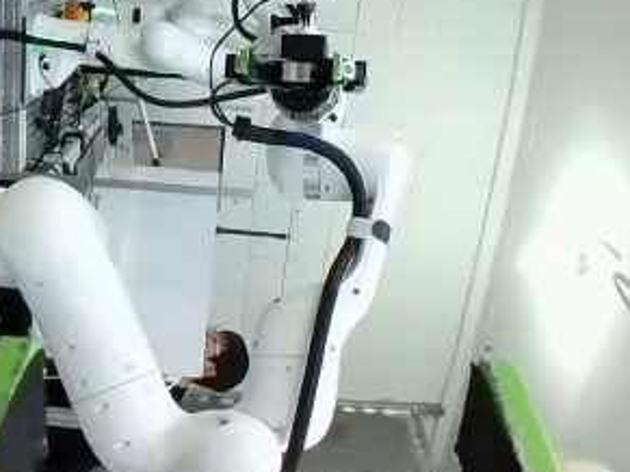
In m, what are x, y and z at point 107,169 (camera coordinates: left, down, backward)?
(0.557, -0.175, -2.054)

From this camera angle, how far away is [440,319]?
12.595 ft

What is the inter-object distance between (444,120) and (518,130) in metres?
0.350

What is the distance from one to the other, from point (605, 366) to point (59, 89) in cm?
203.1

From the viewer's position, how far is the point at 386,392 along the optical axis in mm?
3989

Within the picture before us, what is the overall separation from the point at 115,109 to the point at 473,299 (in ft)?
6.919

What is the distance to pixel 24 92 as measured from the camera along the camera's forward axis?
69.30 inches

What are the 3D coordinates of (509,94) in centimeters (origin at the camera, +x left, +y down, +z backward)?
(-88.5, -62.1, -342.6)

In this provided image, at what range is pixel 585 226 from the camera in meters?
2.856

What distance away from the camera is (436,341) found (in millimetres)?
3886

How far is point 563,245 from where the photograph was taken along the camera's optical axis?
3.011 metres

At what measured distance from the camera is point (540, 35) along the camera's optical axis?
327.1cm

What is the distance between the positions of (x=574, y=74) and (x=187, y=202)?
5.734 ft

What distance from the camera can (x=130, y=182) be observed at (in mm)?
2026

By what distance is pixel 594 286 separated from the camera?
277.9 centimetres

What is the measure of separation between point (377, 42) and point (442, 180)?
705 mm

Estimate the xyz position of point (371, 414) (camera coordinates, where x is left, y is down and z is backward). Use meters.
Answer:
(-0.298, 0.912, -3.952)

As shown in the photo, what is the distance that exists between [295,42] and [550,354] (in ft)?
8.206
